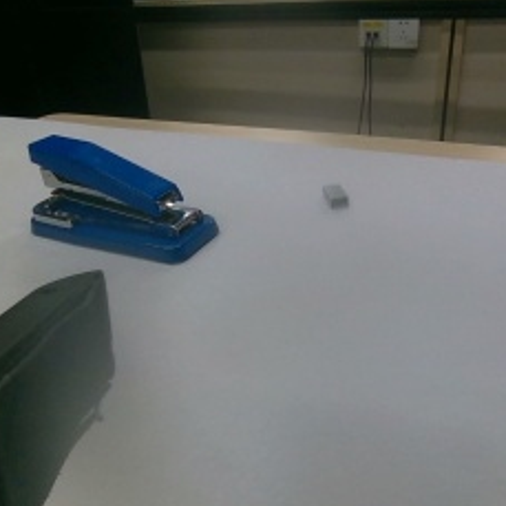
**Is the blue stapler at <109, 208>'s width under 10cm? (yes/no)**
yes

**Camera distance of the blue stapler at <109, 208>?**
Around 31.2cm.

